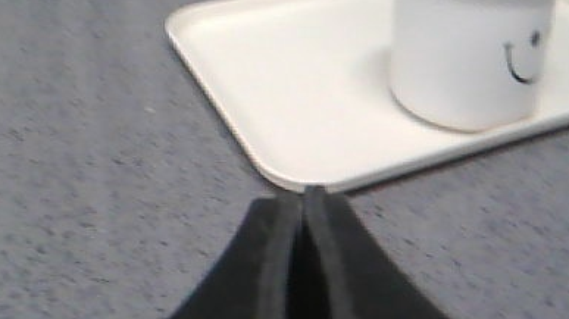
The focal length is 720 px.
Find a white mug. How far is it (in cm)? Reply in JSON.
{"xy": [471, 56], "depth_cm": 37.9}
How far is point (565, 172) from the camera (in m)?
0.381
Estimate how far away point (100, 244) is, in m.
0.333
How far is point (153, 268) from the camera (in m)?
0.320
